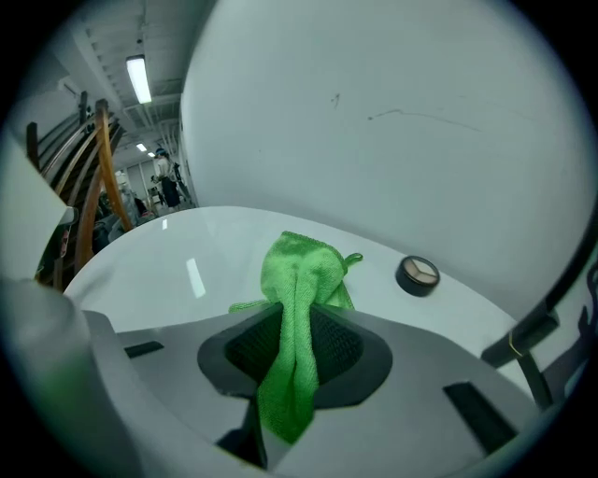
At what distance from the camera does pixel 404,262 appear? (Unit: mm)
about 143 mm

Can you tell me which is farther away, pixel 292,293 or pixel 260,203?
pixel 260,203

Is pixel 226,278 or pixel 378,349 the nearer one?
pixel 378,349

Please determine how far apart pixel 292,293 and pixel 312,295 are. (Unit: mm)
about 16 mm

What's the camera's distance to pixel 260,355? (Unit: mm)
about 70 mm

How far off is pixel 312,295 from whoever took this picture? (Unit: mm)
about 112 mm

